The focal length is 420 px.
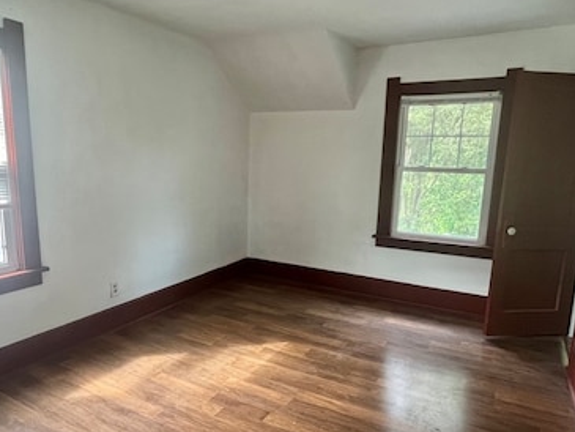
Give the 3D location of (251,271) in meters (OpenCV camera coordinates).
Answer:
(-0.45, 0.67, 4.92)

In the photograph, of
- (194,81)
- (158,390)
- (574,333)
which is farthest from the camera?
(194,81)

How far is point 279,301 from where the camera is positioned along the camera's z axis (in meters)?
4.03

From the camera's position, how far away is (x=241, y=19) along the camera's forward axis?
10.6 ft

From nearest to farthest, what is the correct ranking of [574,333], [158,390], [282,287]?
[158,390] < [574,333] < [282,287]

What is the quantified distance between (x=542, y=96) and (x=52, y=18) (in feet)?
11.0

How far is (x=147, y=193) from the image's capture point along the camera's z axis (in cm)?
341

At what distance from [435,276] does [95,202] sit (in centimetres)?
302

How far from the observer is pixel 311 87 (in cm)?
402

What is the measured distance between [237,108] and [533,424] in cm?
364

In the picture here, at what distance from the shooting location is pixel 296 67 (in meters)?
3.81

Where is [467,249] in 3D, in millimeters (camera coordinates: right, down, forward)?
(1545, 303, 3783)

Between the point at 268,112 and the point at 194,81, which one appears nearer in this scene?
the point at 194,81

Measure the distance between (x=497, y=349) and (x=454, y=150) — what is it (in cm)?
170

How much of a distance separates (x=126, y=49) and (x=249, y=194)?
2.15m

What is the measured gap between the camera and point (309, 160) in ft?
14.6

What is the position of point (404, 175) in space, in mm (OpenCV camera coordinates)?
(1074, -371, 4060)

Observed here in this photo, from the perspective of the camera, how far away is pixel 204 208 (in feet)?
13.5

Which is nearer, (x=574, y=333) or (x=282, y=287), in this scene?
(x=574, y=333)

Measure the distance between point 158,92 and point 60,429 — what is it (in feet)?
8.38

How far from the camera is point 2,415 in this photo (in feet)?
6.70

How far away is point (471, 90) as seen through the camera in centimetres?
369

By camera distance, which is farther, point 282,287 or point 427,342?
point 282,287
